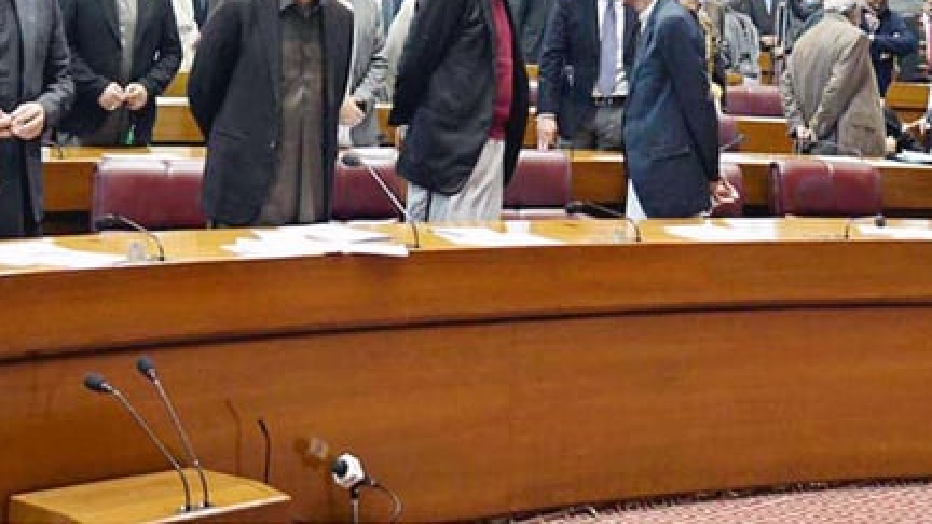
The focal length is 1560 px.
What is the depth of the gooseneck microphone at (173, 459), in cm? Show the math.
Edges: (104, 376), (204, 508)
True size across the line of sight ~ 30.6 cm
Apparent size = sqrt((204 - 104)**2 + (508 - 376)**2) = 166 px
Depth = focal length * true size / apparent size = 1560 * 30.6 / 166 = 287.6 cm
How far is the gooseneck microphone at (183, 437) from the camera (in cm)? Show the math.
Edges: (143, 357), (209, 507)
True size across the line of sight ~ 30.9 cm
Apparent size = sqrt((209 - 143)**2 + (507 - 357)**2) = 164 px
Depth = focal length * true size / apparent size = 1560 * 30.9 / 164 = 293.9 cm
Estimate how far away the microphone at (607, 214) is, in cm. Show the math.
Edges: (566, 205), (641, 237)
True size across the line of sight ~ 27.7 cm
Apparent size = sqrt((641 - 566)**2 + (237 - 205)**2) = 82 px
Depth = focal length * true size / apparent size = 1560 * 27.7 / 82 = 527.0 cm
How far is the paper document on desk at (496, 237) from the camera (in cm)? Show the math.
Edges: (437, 237), (552, 238)
True size across the line of sight ~ 27.8 cm
Apparent size = sqrt((552 - 437)**2 + (238 - 237)**2) = 115 px
Depth = focal length * true size / apparent size = 1560 * 27.8 / 115 = 377.1 cm
